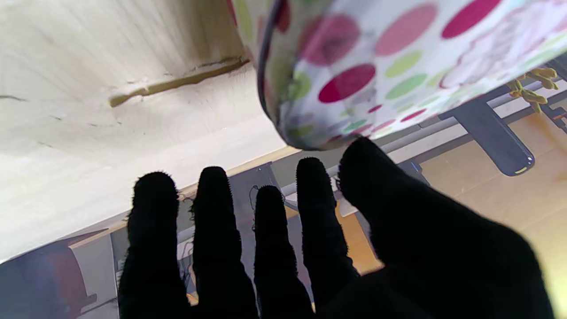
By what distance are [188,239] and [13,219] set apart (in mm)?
229

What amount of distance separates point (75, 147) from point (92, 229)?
372 millimetres

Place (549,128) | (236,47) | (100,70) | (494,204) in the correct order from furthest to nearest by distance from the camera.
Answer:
(549,128)
(494,204)
(236,47)
(100,70)

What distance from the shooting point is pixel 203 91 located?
0.170 metres

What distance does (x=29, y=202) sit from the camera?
0.738 ft

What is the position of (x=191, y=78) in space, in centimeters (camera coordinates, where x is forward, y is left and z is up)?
(15.0, 5.5, 5.0)

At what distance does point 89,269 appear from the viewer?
433 mm

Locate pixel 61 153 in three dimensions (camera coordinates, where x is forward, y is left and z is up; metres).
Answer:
(0.169, 0.154, 0.004)

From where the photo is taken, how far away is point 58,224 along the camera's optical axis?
1.117 ft

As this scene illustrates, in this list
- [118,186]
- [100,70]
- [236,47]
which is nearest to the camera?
[100,70]

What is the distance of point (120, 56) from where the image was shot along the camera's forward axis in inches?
4.41

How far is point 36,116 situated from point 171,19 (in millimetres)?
92

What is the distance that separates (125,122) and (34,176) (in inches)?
3.72

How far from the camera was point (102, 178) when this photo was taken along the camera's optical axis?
0.249 metres

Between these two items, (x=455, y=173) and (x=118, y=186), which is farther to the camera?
(x=455, y=173)

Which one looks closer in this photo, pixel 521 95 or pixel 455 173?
pixel 455 173

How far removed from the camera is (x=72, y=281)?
42.7 centimetres

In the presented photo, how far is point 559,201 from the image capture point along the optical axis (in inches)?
17.37

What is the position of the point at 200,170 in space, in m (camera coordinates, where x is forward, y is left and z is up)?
(0.374, 0.123, -0.017)

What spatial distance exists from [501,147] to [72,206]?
2.372 feet

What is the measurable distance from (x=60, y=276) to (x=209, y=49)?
1.762ft

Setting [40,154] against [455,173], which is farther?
[455,173]

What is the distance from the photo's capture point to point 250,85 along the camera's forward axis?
19.0 centimetres
